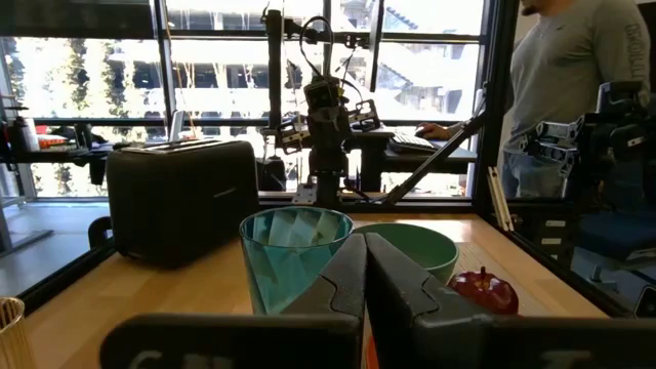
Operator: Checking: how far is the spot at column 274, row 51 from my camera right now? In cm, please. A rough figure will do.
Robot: 115
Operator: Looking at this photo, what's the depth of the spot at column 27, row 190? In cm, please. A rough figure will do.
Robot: 346
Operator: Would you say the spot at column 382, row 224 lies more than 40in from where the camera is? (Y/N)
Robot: N.
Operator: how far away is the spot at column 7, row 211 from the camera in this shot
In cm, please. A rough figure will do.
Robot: 321
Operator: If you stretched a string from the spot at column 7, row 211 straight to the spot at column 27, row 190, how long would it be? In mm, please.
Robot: 323
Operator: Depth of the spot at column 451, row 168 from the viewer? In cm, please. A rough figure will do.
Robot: 87
